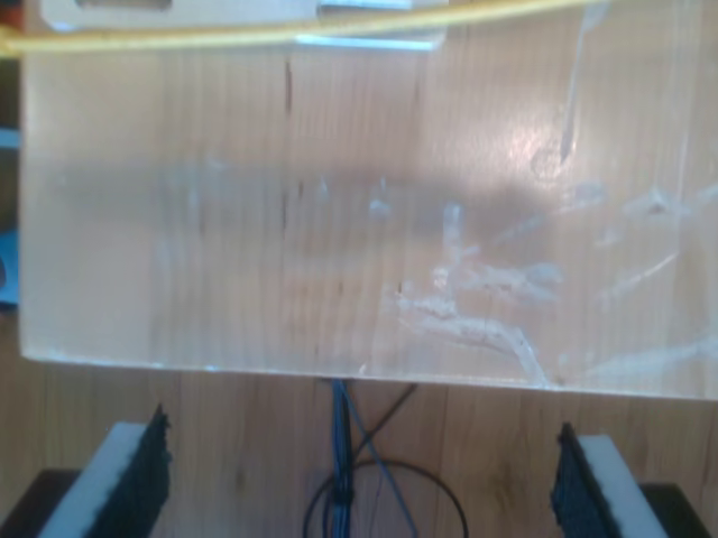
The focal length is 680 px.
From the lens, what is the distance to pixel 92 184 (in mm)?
220

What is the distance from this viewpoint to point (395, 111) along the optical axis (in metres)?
0.22

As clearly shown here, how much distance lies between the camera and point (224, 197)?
0.728 ft

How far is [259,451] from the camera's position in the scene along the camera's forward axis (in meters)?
1.01

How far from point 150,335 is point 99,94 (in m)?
0.08

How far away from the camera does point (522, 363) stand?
0.763ft

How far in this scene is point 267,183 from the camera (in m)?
0.22

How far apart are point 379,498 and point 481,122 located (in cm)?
89.2

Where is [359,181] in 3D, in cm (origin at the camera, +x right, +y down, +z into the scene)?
(-0.3, -2.8, 22.2)

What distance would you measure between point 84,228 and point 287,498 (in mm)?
877

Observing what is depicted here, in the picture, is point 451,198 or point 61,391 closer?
point 451,198

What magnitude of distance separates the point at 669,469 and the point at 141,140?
1000 mm

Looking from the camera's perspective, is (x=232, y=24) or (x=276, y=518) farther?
(x=276, y=518)

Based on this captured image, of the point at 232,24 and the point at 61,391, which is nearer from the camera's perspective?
the point at 232,24

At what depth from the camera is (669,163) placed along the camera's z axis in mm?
224

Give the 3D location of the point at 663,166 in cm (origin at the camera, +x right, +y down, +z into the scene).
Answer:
(9.7, -3.3, 22.4)

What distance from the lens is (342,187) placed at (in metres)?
0.22

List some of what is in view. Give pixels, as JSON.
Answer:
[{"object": "cable", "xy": [281, 35]}]
